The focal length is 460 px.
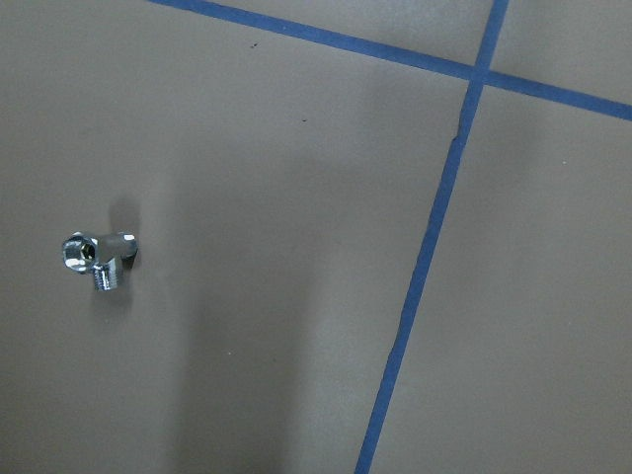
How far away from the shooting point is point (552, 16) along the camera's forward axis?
311 millimetres

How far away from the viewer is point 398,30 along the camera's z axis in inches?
12.60

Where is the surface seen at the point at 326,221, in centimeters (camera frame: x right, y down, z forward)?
(0.7, -1.0, 33.1)

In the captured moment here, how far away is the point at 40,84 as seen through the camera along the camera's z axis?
13.52 inches

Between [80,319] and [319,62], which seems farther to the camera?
[80,319]

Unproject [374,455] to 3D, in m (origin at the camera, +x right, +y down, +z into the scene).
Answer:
(0.042, 0.162, 0.336)

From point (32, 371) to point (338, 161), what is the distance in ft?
0.944

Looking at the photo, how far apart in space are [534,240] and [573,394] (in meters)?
0.113

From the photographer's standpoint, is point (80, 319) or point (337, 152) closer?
point (337, 152)

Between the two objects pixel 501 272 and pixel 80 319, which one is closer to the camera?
pixel 501 272

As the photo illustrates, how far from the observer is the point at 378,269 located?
32.9cm

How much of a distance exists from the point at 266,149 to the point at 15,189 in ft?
0.647

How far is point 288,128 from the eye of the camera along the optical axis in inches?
12.98

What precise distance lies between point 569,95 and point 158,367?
35.5 centimetres

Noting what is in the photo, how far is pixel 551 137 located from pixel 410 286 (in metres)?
0.142

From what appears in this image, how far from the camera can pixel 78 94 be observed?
34.1cm

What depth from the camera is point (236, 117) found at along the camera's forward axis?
0.332m

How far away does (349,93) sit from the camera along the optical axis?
32.5cm

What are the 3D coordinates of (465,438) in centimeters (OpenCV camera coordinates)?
(10.7, 14.7, 33.0)

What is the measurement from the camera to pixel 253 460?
0.344 metres

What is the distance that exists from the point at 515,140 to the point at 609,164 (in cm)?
6.5
